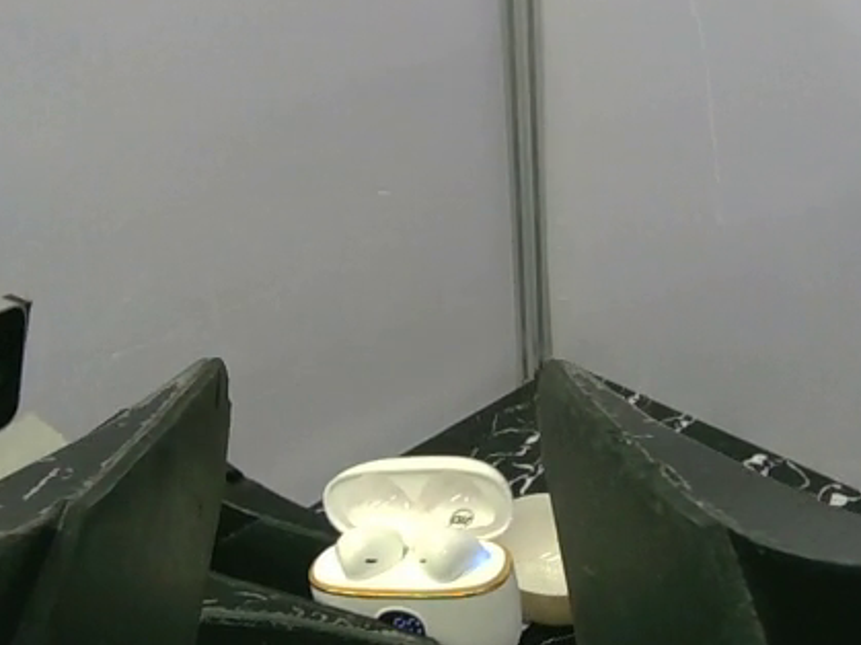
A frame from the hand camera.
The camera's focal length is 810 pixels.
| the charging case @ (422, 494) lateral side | Right. |
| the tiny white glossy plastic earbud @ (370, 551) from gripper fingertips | 7.7cm. |
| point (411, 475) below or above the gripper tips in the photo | Below. |
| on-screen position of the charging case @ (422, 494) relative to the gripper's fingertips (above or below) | Below. |
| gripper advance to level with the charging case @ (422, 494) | 1.2cm. |
